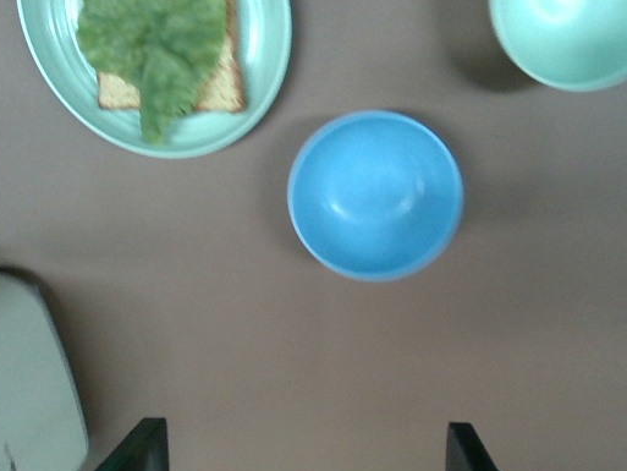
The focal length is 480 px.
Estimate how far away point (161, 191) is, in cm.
42.6
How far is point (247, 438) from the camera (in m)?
0.544
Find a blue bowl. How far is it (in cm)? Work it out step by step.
Location: (375, 189)
Edge pixels: (313, 134), (435, 256)
Size in the image = √((435 - 313)² + (256 - 134)²) = 173 px
Actual size ≈ 13.8 cm
Depth = focal length × actual size / size in the image = 480 × 13.8 / 173 = 38.3 cm
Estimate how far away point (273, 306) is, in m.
0.474
